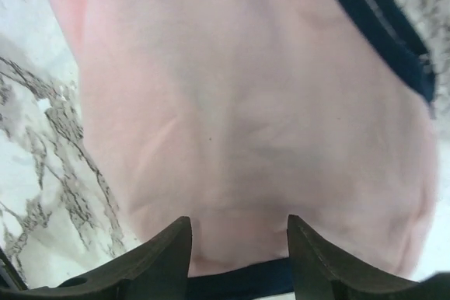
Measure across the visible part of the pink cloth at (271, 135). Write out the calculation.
Physical size ≈ 17.1 cm
Endpoints: (85, 135), (434, 135)
Size in pixels = 434 - 85 = 349 px
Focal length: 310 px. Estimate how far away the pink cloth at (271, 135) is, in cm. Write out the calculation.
Distance from the camera = focal length · physical size / size in pixels = 310 · 17.1 / 349 = 15.2 cm
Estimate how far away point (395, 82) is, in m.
0.134
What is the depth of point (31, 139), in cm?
15.7
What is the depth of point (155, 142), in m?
0.150
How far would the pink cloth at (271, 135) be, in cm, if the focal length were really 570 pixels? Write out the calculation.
Distance from the camera = focal length · physical size / size in pixels = 570 · 17.1 / 349 = 27.9 cm
